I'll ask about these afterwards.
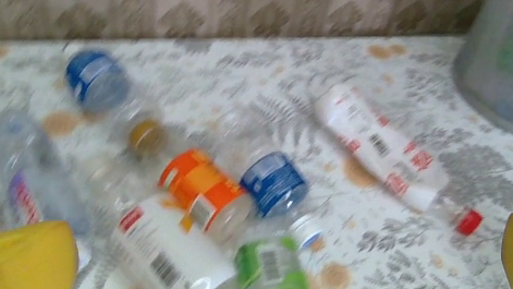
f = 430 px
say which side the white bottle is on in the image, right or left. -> right
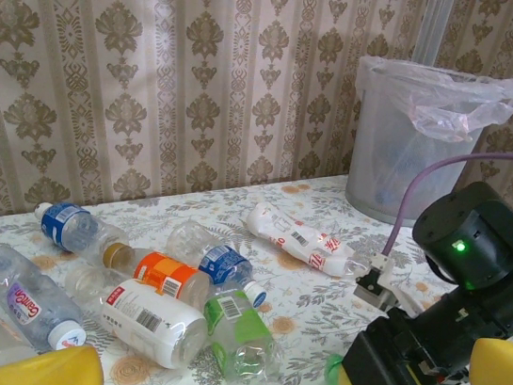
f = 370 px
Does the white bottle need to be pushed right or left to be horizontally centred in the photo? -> right
